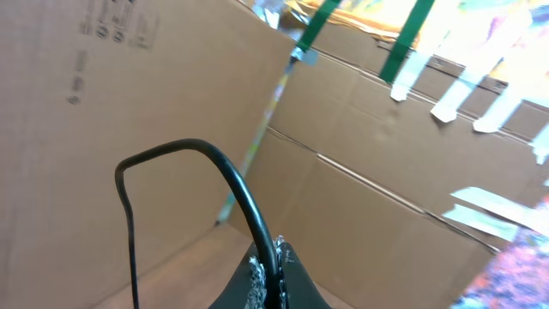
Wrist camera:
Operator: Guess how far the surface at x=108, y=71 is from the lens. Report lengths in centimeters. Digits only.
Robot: 41.2
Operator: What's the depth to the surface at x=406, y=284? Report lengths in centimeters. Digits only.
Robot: 91.5
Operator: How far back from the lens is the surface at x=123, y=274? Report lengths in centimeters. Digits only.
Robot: 70.2
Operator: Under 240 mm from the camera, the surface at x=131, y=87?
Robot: No.
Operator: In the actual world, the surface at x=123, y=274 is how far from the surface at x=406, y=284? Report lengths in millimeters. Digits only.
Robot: 856
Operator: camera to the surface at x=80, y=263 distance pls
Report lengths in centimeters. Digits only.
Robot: 55.4
